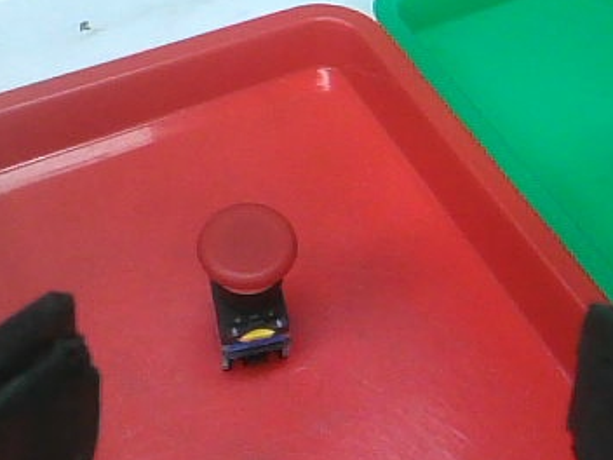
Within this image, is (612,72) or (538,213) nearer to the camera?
(538,213)

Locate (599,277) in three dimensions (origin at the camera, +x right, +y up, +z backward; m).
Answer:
(0.133, -0.022, -0.385)

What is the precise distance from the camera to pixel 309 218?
426 millimetres

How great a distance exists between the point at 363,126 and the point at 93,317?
17.4 centimetres

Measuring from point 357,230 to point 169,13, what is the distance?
19.2cm

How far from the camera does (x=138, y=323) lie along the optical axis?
389 millimetres

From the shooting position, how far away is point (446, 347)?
387mm

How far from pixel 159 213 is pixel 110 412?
102 millimetres

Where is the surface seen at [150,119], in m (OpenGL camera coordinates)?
(-0.083, 0.059, -0.457)

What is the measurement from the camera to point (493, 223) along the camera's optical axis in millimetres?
405

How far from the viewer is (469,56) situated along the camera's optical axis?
0.504m

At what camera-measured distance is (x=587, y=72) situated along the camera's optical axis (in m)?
0.499

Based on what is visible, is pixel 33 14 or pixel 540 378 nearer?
pixel 540 378

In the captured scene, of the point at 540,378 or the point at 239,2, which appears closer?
the point at 540,378

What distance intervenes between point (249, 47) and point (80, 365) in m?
0.377

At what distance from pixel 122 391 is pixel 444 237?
0.167m

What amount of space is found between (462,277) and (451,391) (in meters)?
0.059

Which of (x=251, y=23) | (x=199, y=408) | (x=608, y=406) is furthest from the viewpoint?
(x=251, y=23)

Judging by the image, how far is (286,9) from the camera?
0.473 m

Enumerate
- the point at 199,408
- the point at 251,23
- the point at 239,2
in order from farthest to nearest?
the point at 239,2 → the point at 251,23 → the point at 199,408

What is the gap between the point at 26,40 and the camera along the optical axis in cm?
49.1

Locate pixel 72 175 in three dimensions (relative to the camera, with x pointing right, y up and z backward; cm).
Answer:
(-11.8, 2.8, -43.6)

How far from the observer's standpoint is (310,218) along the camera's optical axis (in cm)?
42.6
